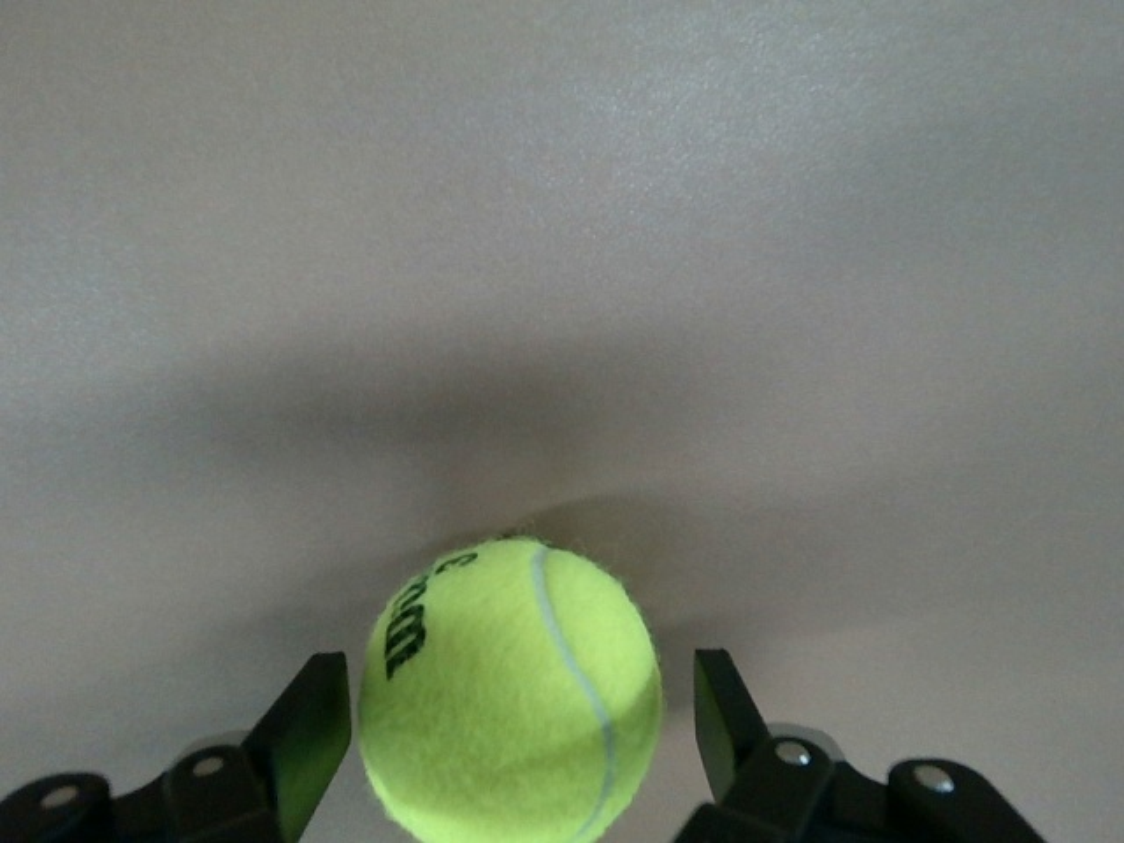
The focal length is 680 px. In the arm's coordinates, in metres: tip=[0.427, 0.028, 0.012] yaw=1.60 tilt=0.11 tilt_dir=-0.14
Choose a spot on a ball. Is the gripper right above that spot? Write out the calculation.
Ball: at (513, 691)
Going straight down, the gripper lands at: (520, 671)
Offset right in the picture ≈ 0.002 m
Offset up in the picture ≈ 0.019 m (measured in the arm's xy plane; from this camera angle, the point appears below the landing spot)
Picture right, in the arm's axes = (cos(yaw), sin(yaw)) = (cos(1.60), sin(1.60)) = (-0.029, 1.000)
Picture up, in the arm's axes = (-sin(yaw), cos(yaw)) = (-1.000, -0.029)
Move = offset right × picture right + offset up × picture up = 0.002 × (-0.029, 1.000) + 0.019 × (-1.000, -0.029) = (-0.019, 0.001) m
New position = tip + move = (0.427, 0.028) + (-0.019, 0.001) = (0.408, 0.029) m
Distance to move = √((-0.019)² + 0.001²) = 0.019 m
Lined up (within 0.02 m)? 0.019 < 0.02, so yes
